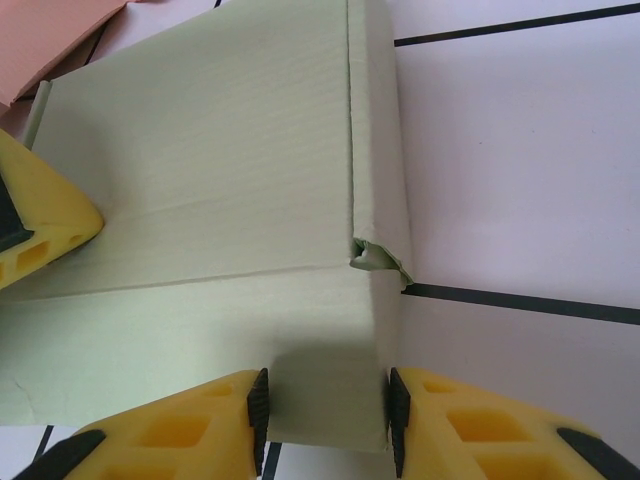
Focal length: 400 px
(1) Between pixel (399, 23) and the box at (200, 150), how far is it? In mm, please.
Solution: 101
(2) ok so pixel (338, 287) and pixel (227, 214), which one is further away from the camera in this shot
Solution: pixel (227, 214)
(3) Am I right that the box at (200, 150) is closer to the camera than pixel (546, 320), or not? (yes/no)
Solution: No
(4) Report the depth value at pixel (529, 167). In mm, please.
Solution: 120
